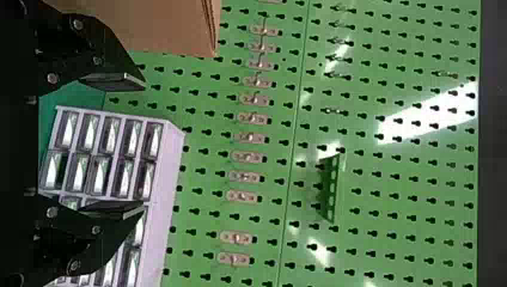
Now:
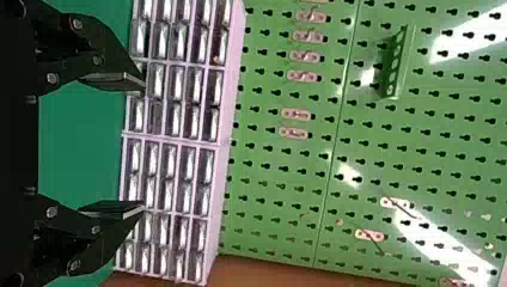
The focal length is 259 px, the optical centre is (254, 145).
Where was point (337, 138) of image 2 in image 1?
[282, 263]
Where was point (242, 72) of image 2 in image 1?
[179, 190]
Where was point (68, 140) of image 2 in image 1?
out of view
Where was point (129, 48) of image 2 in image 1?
[39, 181]
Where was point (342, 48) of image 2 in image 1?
[281, 168]
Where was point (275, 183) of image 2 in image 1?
out of view
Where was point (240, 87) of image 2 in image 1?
[176, 208]
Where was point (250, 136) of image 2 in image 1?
[185, 264]
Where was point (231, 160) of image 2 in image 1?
out of view
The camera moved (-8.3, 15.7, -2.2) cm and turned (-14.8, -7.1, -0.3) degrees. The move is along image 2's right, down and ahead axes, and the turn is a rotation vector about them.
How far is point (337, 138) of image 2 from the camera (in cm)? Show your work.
Match in image 1: (282, 263)
Lens distortion: small
Corrected for the turn = (282, 263) rotated by (14.8, 7.1, 0.3) degrees = (311, 191)
Disparity in y = 191 - 138 = 53 px
Pixels from centre = 191 - 145 = 46 px
Depth = (focal length * move down - pixels from centre * move ahead) / disparity = (259 * 15.7 - 46 * (-2.2)) / 53 = (4066.3 - (-101.2)) / 53 = 4167.5 / 53 = 78.6 cm
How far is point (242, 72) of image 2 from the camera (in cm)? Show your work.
Match in image 1: (179, 190)
Lens distortion: small
Corrected for the turn = (179, 190) rotated by (14.8, 7.1, 0.3) degrees = (213, 122)
Disparity in y = 122 - 72 = 50 px
Pixels from centre = 122 - 145 = -23 px
Depth = (focal length * move down - pixels from centre * move ahead) / disparity = (259 * 15.7 - (-23) * (-2.2)) / 50 = (4066.3 - 50.6) / 50 = 4015.7 / 50 = 80.3 cm
